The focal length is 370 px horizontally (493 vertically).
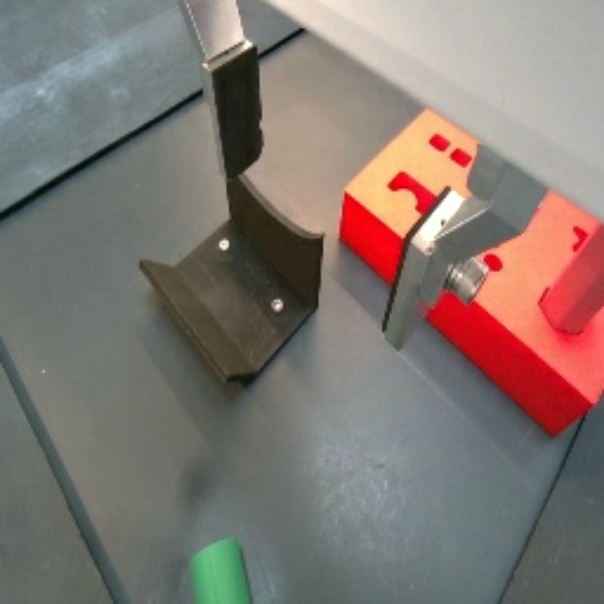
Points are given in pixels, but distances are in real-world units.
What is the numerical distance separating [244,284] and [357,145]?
209mm

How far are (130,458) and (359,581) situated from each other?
180mm

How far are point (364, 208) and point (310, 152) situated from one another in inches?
5.40

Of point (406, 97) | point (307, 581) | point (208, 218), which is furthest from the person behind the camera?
point (406, 97)

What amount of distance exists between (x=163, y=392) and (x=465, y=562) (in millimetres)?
246

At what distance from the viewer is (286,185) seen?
41.7 centimetres

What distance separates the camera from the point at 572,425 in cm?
29.7

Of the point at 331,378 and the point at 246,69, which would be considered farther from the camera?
the point at 331,378

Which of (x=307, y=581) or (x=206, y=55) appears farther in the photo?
(x=307, y=581)

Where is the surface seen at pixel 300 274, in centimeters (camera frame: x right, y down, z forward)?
(0.5, -1.8, 32.4)

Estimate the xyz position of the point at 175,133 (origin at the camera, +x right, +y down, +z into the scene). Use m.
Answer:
(-0.148, -0.157, 0.455)

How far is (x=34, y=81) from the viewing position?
1.298 ft

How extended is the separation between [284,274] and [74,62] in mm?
311

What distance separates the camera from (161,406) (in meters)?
0.299

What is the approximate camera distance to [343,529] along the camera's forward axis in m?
0.261

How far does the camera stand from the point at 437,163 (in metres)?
0.360

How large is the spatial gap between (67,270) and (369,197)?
0.974 feet

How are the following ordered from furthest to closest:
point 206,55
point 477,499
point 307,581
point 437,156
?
point 437,156, point 477,499, point 307,581, point 206,55

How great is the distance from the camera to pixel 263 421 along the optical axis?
296 mm

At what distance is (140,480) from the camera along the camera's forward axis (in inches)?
10.78

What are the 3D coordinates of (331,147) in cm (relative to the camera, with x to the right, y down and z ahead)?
(4.4, -14.1, 44.8)

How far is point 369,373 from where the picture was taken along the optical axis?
31.5cm

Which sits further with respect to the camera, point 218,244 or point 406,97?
point 406,97
